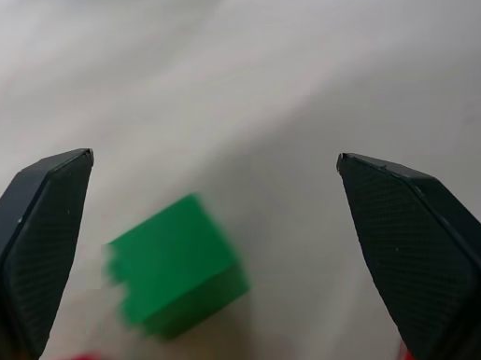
the green block at <176, 265> width estimate (inches) = 1.4
the green block at <176, 265> distance to camera (inches) = 4.5
